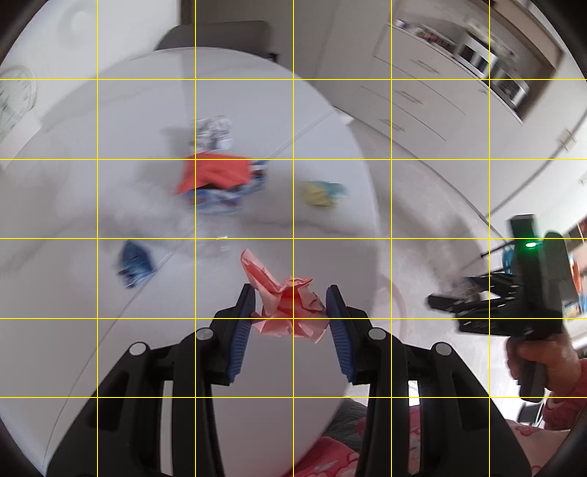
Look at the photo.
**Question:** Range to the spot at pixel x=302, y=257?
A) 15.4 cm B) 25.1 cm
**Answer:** B) 25.1 cm

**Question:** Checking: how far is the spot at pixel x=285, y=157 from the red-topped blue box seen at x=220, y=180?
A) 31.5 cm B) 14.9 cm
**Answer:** B) 14.9 cm

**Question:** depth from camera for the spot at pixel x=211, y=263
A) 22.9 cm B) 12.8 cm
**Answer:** A) 22.9 cm

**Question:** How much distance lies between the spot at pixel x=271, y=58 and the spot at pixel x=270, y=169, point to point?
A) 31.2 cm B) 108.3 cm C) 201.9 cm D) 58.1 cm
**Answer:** C) 201.9 cm

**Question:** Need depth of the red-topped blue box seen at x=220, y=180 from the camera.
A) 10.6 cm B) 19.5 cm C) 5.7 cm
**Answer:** B) 19.5 cm

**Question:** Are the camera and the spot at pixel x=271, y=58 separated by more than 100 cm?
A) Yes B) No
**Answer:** A) Yes

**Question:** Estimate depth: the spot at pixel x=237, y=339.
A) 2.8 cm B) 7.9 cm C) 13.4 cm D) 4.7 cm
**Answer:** B) 7.9 cm

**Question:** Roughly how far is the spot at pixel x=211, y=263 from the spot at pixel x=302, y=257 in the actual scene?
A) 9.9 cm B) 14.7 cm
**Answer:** A) 9.9 cm

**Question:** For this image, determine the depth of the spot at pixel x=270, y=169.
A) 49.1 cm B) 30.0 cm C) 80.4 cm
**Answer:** B) 30.0 cm

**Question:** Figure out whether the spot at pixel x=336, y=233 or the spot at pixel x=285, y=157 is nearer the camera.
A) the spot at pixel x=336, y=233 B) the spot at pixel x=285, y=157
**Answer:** A) the spot at pixel x=336, y=233

